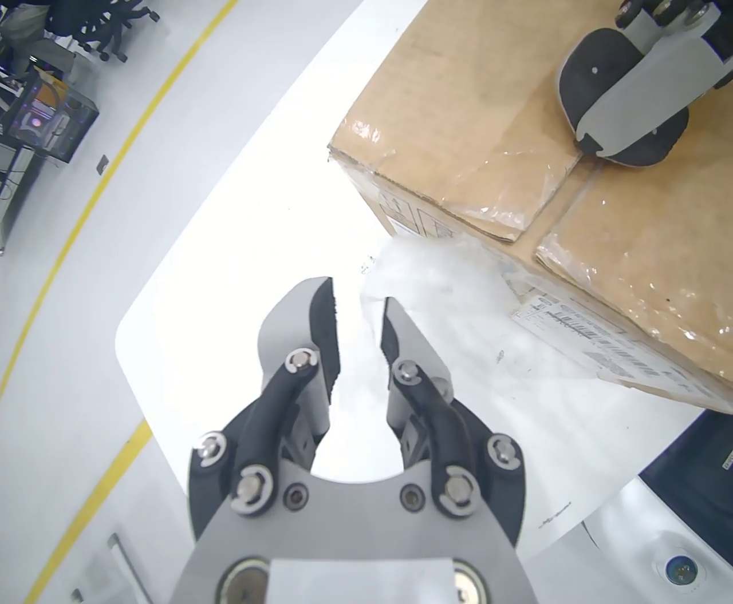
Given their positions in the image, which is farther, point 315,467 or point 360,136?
point 315,467

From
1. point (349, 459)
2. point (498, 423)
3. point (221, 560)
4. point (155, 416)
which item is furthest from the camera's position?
point (155, 416)

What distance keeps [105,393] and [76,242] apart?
1068mm

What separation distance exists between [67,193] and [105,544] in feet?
7.606

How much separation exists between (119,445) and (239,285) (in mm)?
1611

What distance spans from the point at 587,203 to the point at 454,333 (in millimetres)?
185

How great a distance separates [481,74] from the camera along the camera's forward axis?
12.8 cm

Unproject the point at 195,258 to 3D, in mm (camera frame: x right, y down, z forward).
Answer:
(-251, -74, 419)

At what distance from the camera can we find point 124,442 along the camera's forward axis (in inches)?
52.08

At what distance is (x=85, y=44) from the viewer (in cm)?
182.4

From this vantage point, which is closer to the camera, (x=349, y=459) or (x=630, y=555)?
(x=349, y=459)

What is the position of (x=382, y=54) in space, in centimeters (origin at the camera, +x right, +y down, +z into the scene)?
(3.5, -33.1, 34.3)

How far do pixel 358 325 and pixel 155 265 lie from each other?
150.8 centimetres

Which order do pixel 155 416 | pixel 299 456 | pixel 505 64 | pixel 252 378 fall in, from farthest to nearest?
pixel 155 416 > pixel 252 378 > pixel 505 64 > pixel 299 456

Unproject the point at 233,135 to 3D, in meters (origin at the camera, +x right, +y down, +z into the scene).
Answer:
(-0.604, -0.837, 1.303)

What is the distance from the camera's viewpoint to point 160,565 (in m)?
1.152

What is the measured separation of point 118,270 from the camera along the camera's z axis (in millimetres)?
1492

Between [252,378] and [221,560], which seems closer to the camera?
[221,560]

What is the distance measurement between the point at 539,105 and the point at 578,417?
25.1cm

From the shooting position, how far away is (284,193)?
0.373 m

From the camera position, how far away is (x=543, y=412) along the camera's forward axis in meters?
0.243

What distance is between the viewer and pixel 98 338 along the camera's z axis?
1487 mm

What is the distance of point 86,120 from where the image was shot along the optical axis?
71.95 inches
